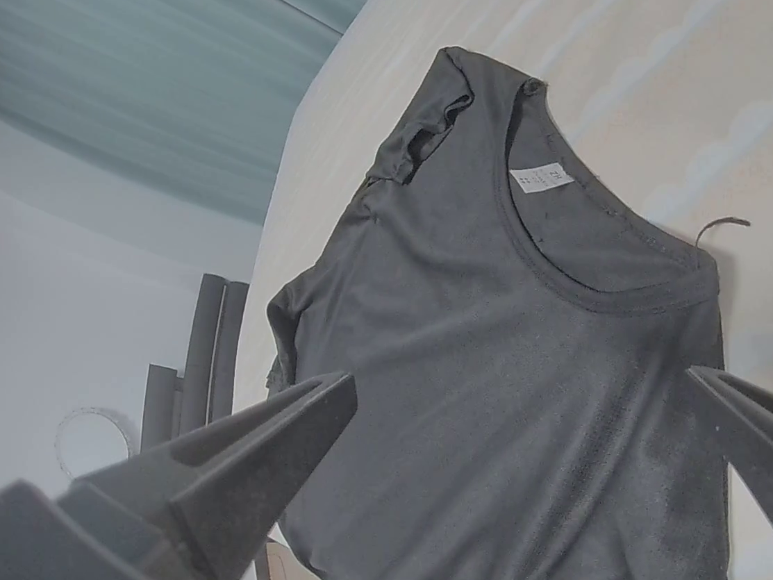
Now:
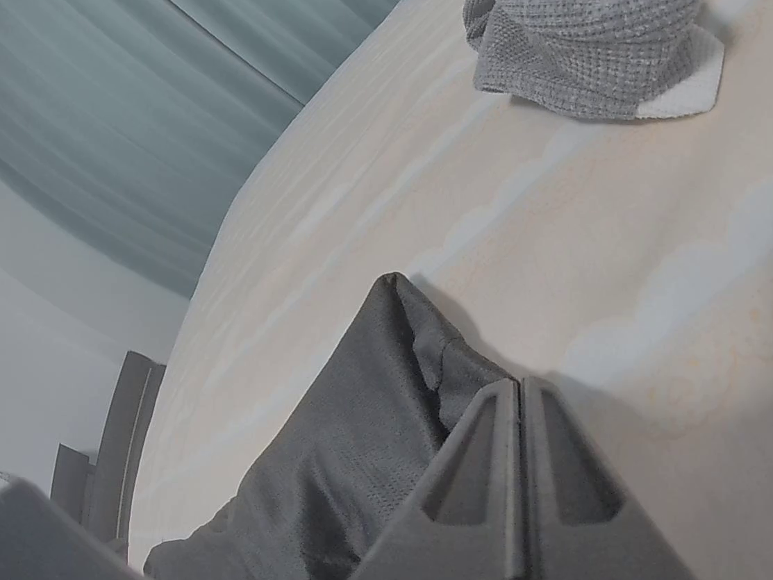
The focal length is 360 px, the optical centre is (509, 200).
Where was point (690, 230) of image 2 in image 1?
out of view
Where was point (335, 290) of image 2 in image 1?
[418, 75]
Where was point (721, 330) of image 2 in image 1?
[531, 16]
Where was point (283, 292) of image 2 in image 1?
[382, 100]
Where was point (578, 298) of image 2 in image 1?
[503, 25]
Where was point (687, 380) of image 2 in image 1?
[523, 28]
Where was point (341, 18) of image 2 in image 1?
out of view
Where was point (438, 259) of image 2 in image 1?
[463, 38]
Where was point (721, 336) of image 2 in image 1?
[531, 17]
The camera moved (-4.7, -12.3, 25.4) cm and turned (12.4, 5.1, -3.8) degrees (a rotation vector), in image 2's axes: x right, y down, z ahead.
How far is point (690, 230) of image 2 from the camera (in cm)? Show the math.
Match in image 1: out of view, so can't triangulate
Estimated depth ≈ 8.8 cm
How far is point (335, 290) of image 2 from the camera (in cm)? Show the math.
Match in image 1: (418, 75)
Lens distortion: too large to triangulate
Estimated depth ≈ 19.1 cm
